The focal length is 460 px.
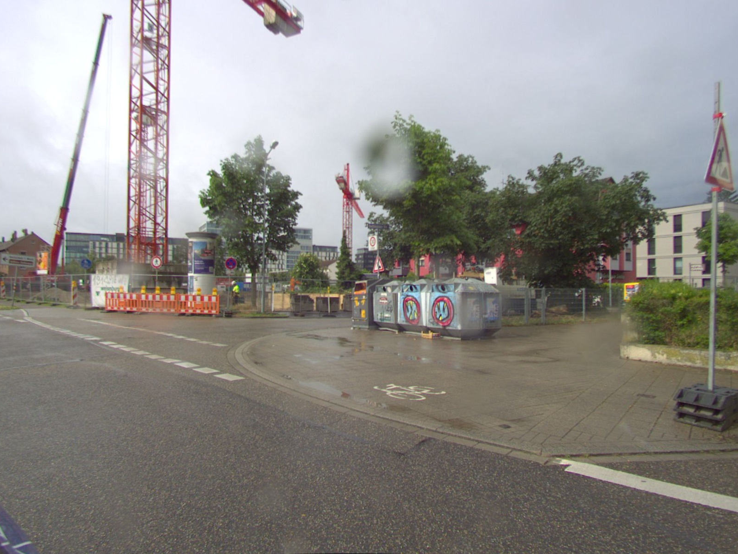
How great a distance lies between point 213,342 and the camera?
11838 millimetres

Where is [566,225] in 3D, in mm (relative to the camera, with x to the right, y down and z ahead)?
(9052, -2318, 21552)

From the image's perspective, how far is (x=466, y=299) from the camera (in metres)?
12.1

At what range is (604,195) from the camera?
1992 cm

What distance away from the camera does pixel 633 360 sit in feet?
28.9

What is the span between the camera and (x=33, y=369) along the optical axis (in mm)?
7400

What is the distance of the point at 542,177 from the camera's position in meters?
21.9

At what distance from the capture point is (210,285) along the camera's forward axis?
23880 mm

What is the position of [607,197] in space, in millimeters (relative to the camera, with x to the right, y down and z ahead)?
(10038, -3255, 19909)

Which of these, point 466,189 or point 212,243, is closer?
point 466,189

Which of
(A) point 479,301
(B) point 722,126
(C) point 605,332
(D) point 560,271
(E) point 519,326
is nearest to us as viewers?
(B) point 722,126

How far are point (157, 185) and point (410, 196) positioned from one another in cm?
2333

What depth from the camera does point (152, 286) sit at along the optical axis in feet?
94.3

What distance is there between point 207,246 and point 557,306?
18.7 metres

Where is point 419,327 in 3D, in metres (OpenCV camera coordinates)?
(1.49, 1.43, 13.69)

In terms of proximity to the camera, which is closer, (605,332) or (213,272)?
(605,332)

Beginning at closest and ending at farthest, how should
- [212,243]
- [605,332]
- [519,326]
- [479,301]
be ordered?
[479,301] < [605,332] < [519,326] < [212,243]

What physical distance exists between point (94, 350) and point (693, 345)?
1170cm

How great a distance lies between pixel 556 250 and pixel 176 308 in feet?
61.6

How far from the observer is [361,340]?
12.7 meters

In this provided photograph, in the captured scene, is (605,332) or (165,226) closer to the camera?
(605,332)

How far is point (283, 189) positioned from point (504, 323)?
613 inches

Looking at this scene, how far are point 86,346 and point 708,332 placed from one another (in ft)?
41.5
